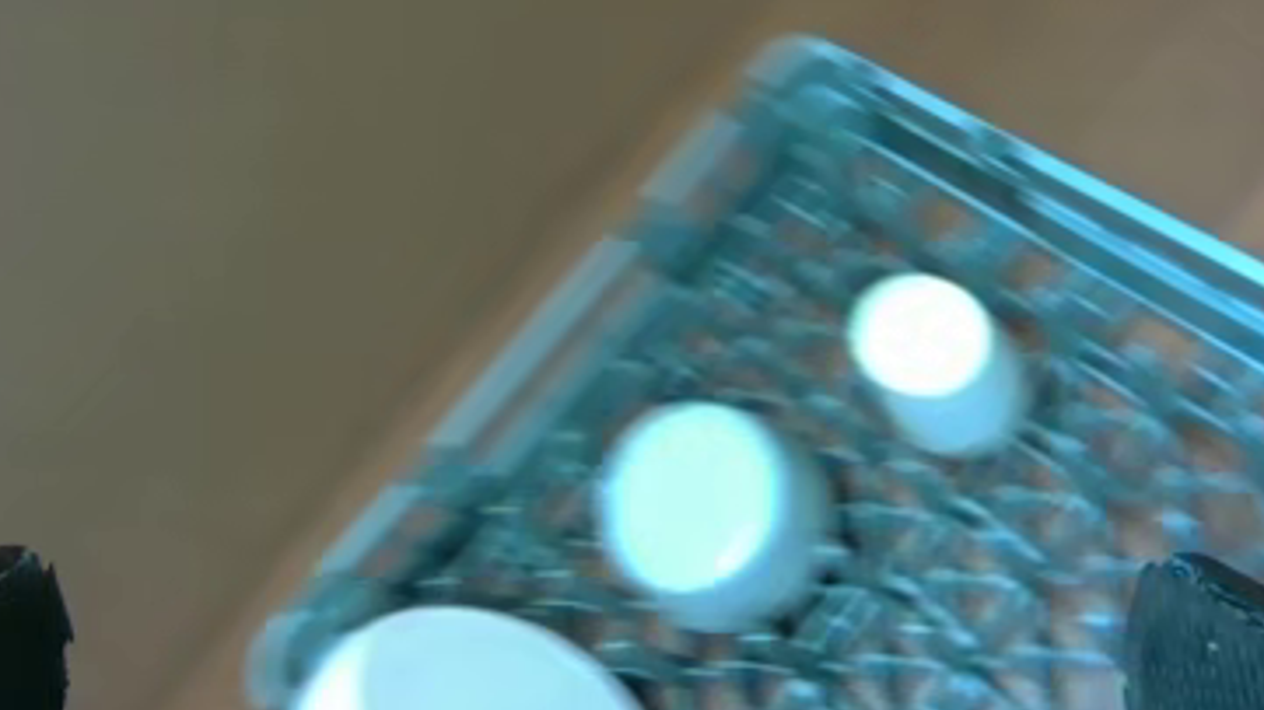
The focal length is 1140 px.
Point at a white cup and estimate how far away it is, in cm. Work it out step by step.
Location: (933, 351)
Edge pixels: (884, 402), (995, 328)
Span in pixels = sqrt((995 - 884)^2 + (402 - 328)^2) = 133 px
Actual span: about 6.1 cm
Depth = focal length * actual span / span in pixels = 1140 * 6.1 / 133 = 52.3 cm
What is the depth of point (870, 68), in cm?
65.3
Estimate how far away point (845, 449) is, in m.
0.64
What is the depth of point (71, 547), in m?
0.71
